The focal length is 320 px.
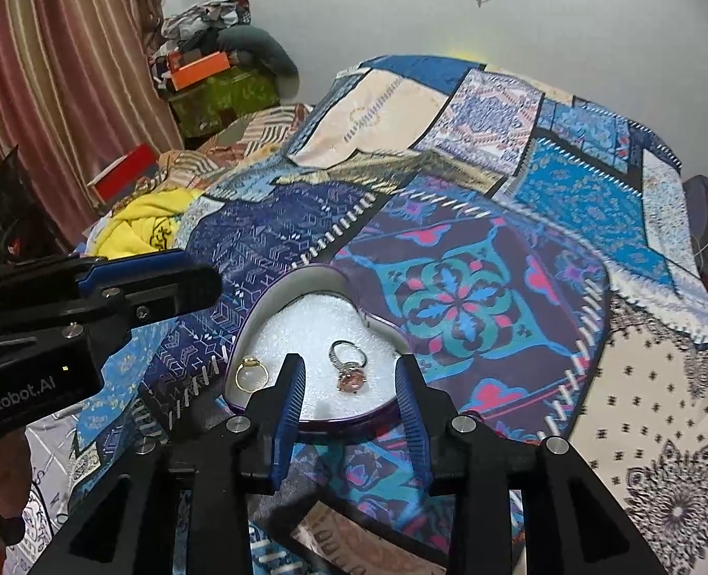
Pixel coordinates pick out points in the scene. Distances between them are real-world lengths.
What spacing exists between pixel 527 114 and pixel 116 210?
3.400ft

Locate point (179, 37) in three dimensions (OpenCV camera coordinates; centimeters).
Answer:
(-89.9, -130.9, 107.7)

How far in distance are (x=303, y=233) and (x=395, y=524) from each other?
0.22 m

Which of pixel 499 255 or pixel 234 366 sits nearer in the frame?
pixel 234 366

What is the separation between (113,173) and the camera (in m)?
0.87

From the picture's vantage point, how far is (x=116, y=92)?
111.1cm

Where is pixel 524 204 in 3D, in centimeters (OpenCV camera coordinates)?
(18.2, -8.8, 29.6)

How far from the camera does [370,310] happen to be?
207mm

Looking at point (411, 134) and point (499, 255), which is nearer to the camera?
point (499, 255)

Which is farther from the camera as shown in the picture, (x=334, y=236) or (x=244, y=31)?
(x=244, y=31)

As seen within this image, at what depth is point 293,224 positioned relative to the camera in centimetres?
26.7

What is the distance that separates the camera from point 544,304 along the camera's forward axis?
0.18 m

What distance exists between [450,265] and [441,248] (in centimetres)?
1.8

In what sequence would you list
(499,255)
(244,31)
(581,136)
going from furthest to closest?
(244,31) → (581,136) → (499,255)

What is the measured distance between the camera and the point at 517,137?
0.44 metres

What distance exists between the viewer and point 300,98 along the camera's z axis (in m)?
1.52

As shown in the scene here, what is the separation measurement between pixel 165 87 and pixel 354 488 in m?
1.82

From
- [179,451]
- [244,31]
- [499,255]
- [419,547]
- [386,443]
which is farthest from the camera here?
[244,31]

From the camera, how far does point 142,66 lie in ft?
3.75

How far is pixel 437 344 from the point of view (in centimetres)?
18.6

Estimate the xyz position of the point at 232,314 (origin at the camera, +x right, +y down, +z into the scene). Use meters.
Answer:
(-0.089, 0.020, 0.220)

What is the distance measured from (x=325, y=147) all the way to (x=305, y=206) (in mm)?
242

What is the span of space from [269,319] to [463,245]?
0.14 meters
